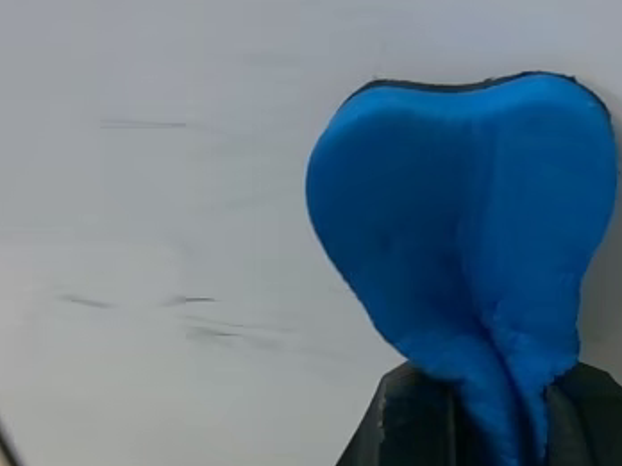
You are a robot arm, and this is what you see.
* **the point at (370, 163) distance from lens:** 3.2 in
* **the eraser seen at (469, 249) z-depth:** 3.2 in
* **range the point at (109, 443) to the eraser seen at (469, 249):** 3.9 in
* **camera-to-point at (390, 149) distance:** 3.1 in
